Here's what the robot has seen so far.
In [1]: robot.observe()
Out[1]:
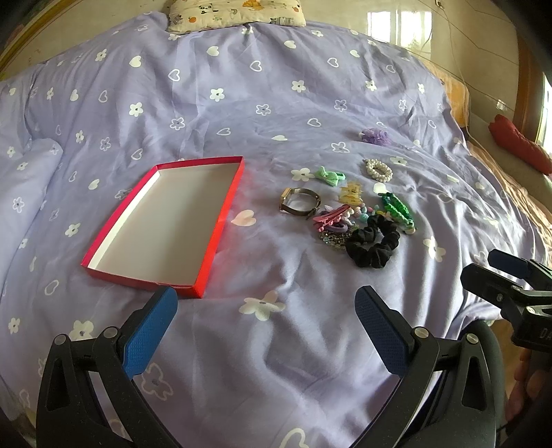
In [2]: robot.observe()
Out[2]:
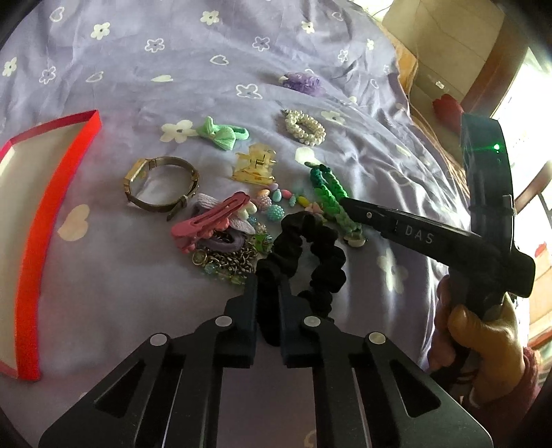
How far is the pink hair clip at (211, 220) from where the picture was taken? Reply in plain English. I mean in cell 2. The pink hair clip at (211, 220) appears at a camera distance of 0.133 m.
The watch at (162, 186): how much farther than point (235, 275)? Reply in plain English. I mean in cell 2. The watch at (162, 186) is more remote from the camera than point (235, 275) by 0.028 m.
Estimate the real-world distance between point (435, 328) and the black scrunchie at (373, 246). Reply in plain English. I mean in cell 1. A string stretched from point (435, 328) to the black scrunchie at (373, 246) would measure 0.126 m.
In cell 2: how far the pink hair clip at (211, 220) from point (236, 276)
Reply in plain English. The segment joining the pink hair clip at (211, 220) and point (236, 276) has a length of 0.040 m.
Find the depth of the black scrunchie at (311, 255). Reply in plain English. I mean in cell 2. The camera depth at the black scrunchie at (311, 255) is 0.157 m.
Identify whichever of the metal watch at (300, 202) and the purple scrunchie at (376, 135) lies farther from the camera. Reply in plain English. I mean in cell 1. Between the purple scrunchie at (376, 135) and the metal watch at (300, 202), the one that lies farther from the camera is the purple scrunchie.
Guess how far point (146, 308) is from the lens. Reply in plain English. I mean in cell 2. The distance from the camera to point (146, 308) is 0.108 m.
